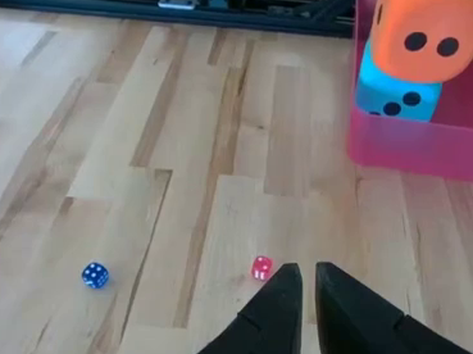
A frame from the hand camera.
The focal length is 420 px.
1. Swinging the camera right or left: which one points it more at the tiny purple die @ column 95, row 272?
left
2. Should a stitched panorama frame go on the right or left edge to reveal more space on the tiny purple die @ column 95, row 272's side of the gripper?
left
